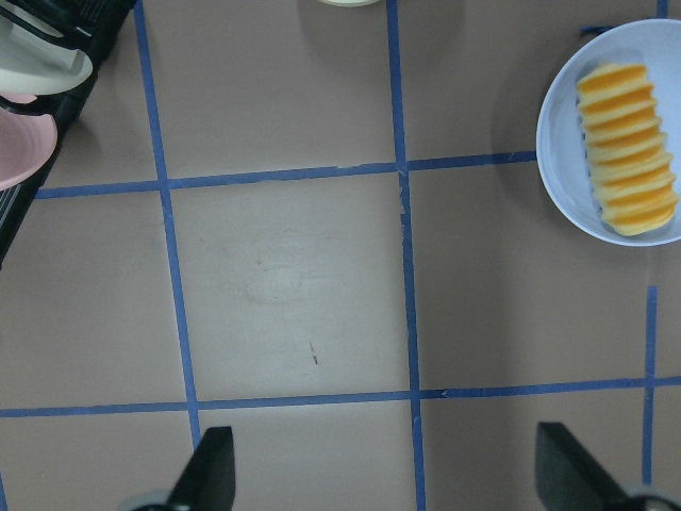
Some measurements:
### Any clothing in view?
no

### Tell me the distance from the camera to the spot at (184,313). Measure in inches. Number only.
20.4

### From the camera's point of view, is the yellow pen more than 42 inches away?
no yellow pen in view

### Find the bread. Give the pixel, then the depth in inches.
(629,148), 16.9 inches

